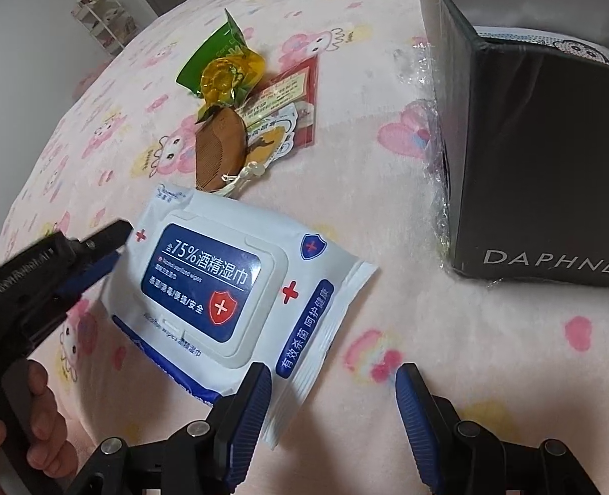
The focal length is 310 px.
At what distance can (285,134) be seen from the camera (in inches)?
7.90

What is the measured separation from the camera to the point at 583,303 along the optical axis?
97 mm

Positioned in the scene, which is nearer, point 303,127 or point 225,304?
point 225,304

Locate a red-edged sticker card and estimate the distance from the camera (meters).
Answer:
(287, 103), 0.222 meters

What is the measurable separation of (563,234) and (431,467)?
0.301ft

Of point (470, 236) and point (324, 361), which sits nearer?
point (470, 236)

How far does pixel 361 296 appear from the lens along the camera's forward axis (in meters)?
0.136

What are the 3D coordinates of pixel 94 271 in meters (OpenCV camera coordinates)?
(-0.147, 0.011, 0.178)

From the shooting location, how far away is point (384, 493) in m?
0.092

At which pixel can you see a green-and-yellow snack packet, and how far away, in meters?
(222, 66), 0.253 meters

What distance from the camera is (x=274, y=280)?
0.140m

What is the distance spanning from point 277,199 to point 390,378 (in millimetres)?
117

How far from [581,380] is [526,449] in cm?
6.1

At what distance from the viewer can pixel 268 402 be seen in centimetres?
10.8

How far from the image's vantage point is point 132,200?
0.253 meters

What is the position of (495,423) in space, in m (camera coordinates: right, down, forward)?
(0.075, 0.068, 0.089)

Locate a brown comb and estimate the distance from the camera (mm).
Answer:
[220, 151], 228 mm

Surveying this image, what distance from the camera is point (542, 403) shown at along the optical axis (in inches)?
3.32

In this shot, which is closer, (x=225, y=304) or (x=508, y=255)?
(x=508, y=255)

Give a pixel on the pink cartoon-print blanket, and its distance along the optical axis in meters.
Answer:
[512,358], 0.101 meters

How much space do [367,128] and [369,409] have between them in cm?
15.9
